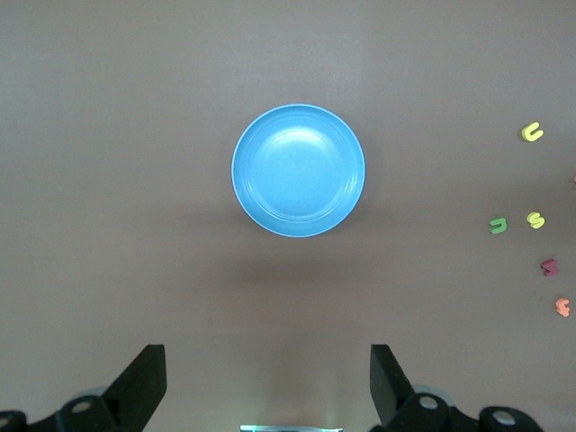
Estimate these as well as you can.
Input: is the blue plate thinner than 3 inches across
Reply YES or NO.
Output: NO
Input: I'd like the distance from the camera to the blue plate. A rough figure will do.
Output: 21 inches
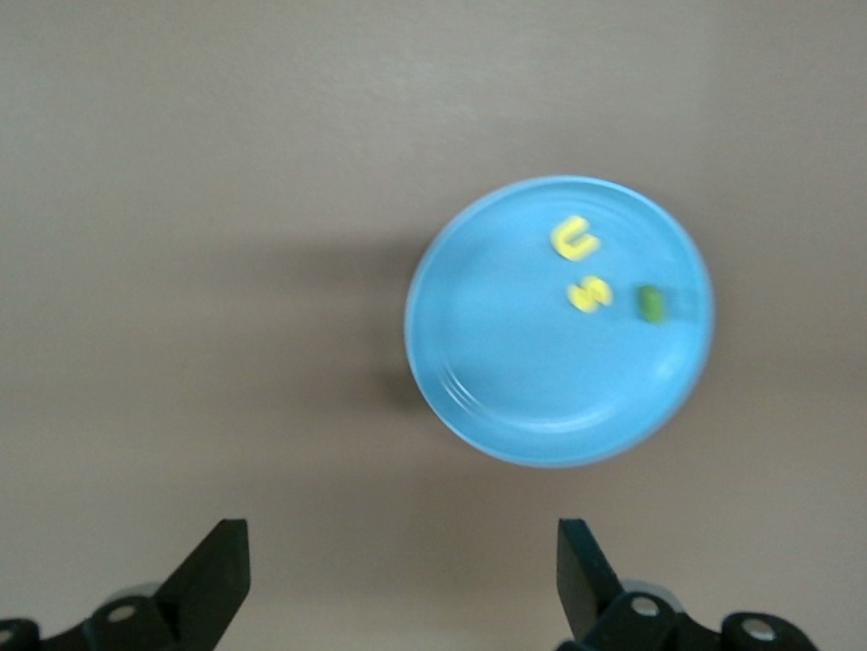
Input: I'd like the distance from the camera to the blue plate. A rough figure will do.
Output: 14 inches
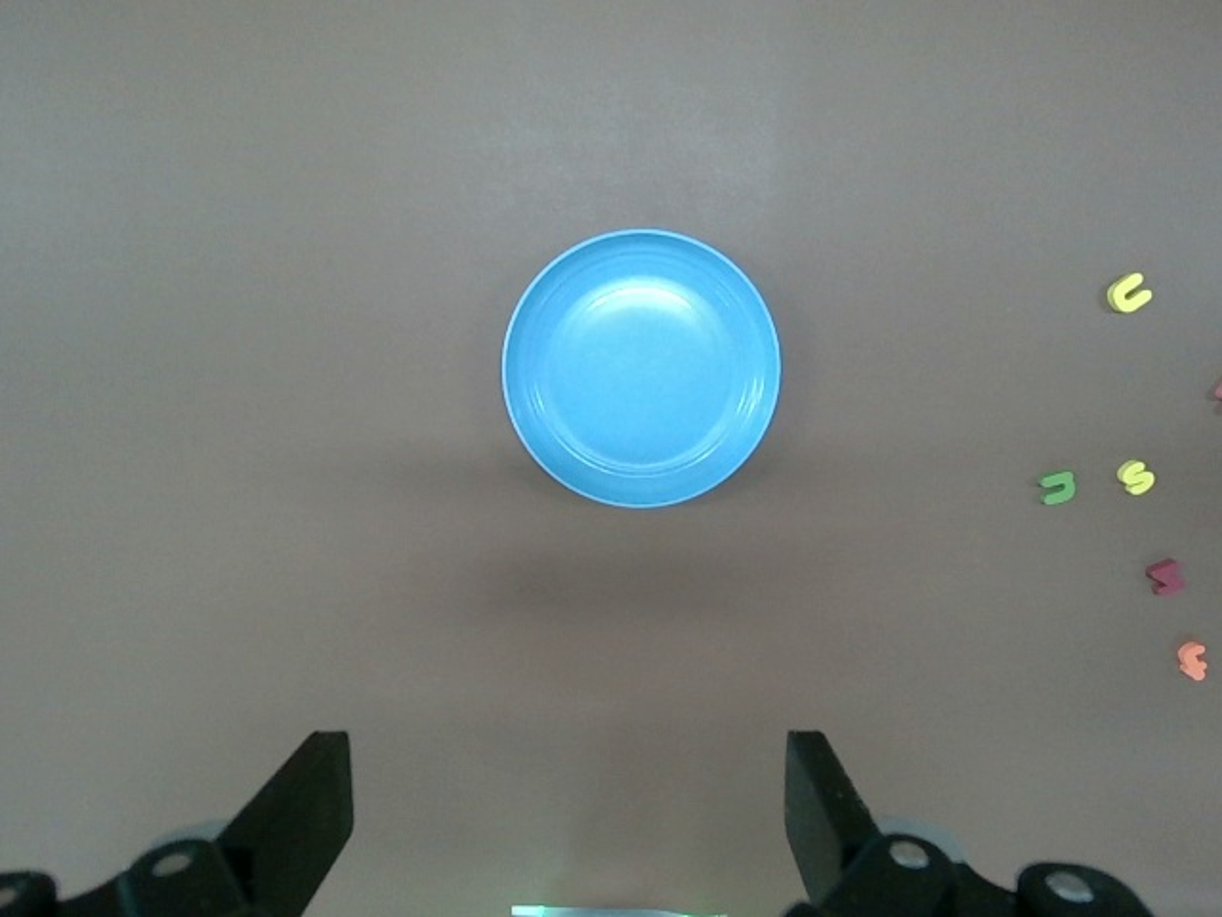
Input: I'd like the distance from the camera to the blue plate. A rough figure will do.
Output: 21 inches
